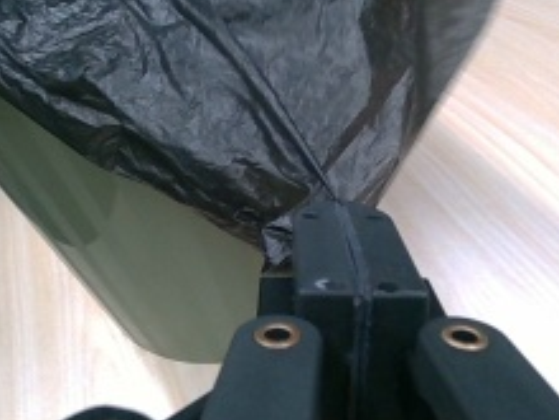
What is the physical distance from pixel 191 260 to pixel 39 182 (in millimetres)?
65

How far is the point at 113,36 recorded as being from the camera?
140 millimetres

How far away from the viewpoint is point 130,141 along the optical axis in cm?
13.3

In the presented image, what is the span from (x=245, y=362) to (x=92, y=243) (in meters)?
0.167

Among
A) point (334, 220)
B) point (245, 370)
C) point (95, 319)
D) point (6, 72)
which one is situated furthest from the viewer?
point (95, 319)

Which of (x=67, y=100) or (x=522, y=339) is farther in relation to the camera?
(x=522, y=339)

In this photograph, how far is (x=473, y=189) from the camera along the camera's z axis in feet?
1.144

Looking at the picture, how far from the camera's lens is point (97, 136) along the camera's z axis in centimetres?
13.3

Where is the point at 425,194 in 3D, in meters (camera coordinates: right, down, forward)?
(0.093, -0.010, 0.352)

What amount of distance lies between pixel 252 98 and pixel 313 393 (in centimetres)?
8.9

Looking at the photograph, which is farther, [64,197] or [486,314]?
[486,314]

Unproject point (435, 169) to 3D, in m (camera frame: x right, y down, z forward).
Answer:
(0.104, -0.027, 0.367)

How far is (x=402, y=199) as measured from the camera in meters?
0.352

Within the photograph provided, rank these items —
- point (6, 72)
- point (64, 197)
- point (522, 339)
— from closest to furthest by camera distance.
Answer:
point (6, 72) → point (64, 197) → point (522, 339)

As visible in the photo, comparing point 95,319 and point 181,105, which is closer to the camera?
point 181,105

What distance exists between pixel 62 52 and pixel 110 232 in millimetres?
90

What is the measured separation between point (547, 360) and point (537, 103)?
0.214 metres

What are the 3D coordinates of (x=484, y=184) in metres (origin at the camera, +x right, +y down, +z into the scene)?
(0.130, -0.016, 0.350)

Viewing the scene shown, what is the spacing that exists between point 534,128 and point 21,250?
36.2 cm

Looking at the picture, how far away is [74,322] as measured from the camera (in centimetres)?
32.3

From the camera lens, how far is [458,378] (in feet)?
0.205

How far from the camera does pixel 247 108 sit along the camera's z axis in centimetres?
13.5

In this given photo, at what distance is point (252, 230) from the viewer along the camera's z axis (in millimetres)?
138
